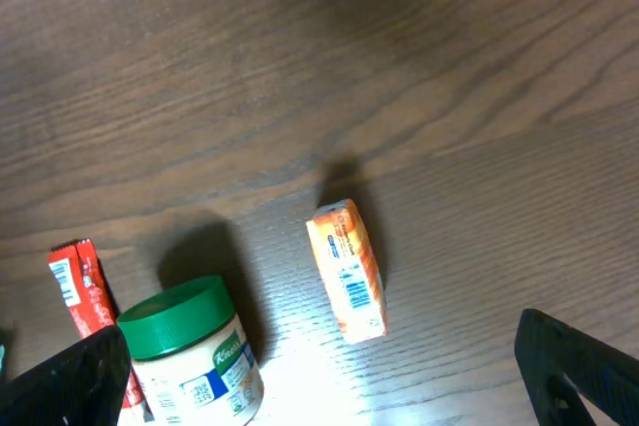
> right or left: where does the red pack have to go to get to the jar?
right
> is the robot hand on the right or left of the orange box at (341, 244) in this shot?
left
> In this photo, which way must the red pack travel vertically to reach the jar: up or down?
down
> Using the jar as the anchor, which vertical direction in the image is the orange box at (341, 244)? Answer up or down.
up
